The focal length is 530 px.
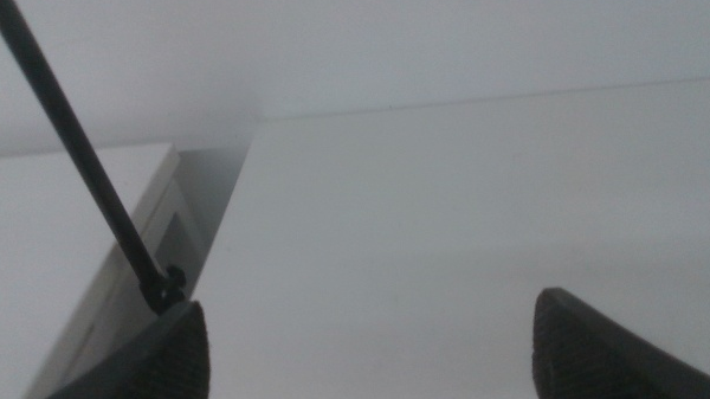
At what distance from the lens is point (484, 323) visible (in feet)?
1.24

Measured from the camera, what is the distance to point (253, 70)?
63.3 cm

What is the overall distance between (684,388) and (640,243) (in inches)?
14.97

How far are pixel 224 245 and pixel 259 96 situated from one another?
22.8 cm

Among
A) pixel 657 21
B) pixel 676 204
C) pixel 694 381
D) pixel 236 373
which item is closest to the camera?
pixel 694 381

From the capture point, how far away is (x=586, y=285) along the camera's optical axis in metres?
0.39

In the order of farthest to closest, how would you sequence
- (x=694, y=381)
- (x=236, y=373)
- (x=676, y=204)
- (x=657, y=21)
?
(x=657, y=21) → (x=676, y=204) → (x=236, y=373) → (x=694, y=381)

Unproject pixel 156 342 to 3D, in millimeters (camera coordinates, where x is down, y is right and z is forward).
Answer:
(25, -35, 95)

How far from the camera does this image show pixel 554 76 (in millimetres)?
608

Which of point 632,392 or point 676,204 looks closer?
point 632,392

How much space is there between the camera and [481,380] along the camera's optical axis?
344mm

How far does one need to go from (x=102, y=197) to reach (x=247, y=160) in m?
0.20

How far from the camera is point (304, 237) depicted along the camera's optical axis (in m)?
0.49

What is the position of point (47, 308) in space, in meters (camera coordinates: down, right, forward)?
(0.093, -0.261, 0.461)

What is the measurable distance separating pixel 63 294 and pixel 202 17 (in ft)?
1.06

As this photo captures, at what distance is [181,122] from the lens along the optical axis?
68.5 cm

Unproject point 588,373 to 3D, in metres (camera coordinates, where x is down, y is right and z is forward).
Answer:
(0.031, 0.041, 0.094)

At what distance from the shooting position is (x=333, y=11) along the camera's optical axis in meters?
0.58

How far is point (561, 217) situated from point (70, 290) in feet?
1.41

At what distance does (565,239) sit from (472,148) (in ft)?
0.53

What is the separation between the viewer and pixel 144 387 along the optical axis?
8.6cm

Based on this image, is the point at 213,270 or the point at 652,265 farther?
the point at 213,270

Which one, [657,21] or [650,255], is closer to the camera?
[650,255]
